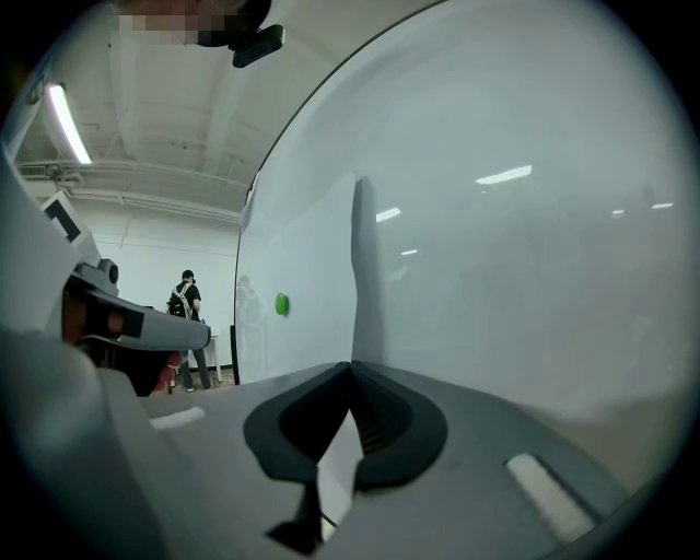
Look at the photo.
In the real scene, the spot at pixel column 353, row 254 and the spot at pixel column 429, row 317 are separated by 71 millimeters, point to point.
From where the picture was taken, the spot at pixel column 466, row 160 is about 70 millimeters away.
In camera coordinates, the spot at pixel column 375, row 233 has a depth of 113 millimeters.
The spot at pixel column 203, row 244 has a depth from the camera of 2372 millimeters.
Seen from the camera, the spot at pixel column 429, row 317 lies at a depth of 83 millimeters.
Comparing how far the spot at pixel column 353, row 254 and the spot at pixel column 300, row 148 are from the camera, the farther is the spot at pixel column 300, row 148.
